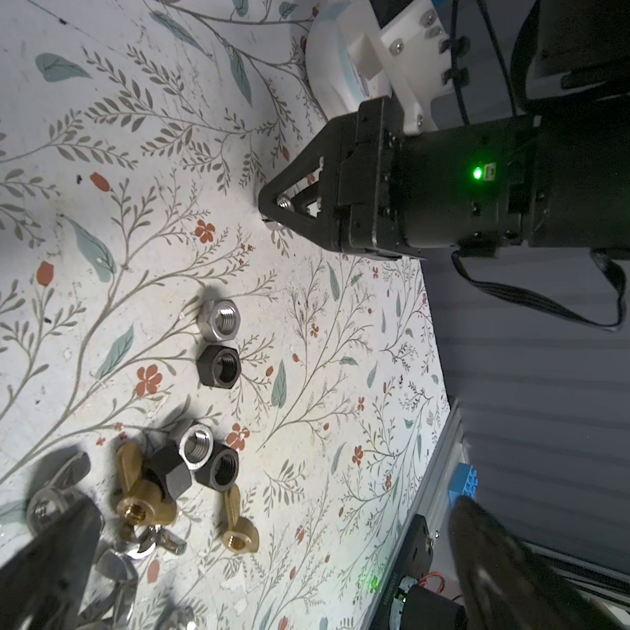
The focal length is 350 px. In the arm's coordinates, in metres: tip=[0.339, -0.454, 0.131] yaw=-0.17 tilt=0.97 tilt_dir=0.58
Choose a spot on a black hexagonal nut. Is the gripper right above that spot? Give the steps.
Black hexagonal nut: pixel (171, 474)
Spot straight below the gripper: (96, 453)
Gap right in the image ≈ 0.027 m
Gap up in the image ≈ -0.011 m
Image right, in the arm's axes = (cos(yaw), sin(yaw)) = (cos(-0.17), sin(-0.17)) = (0.986, -0.169)
Image up, in the arm's axes = (-sin(yaw), cos(yaw)) = (0.169, 0.986)
Move = gap right × image right + gap up × image up = 0.027 × (0.986, -0.169) + (-0.011) × (0.169, 0.986) = (0.025, -0.015) m
New position = tip + move = (0.339, -0.454) + (0.025, -0.015) = (0.364, -0.469) m
Length of the move = √(0.025² + (-0.015)²) = 0.029 m
Lined up (within 0.02 m)? 0.029 ≥ 0.02, so no
